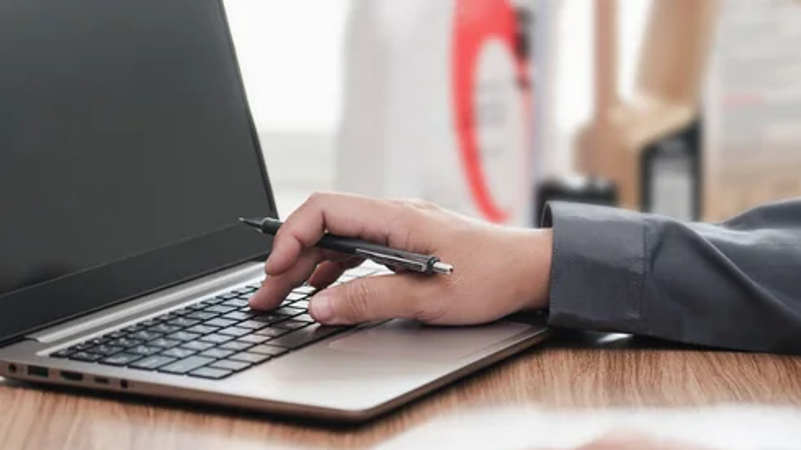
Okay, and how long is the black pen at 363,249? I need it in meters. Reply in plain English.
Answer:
Maybe 0.14 meters.
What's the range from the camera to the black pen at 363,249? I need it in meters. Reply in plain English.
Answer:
1.39 meters.
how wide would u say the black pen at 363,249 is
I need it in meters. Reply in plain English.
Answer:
It measures about 0.01 meters.
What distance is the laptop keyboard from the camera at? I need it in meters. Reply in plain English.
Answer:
The camera is 1.37 meters from the laptop keyboard.
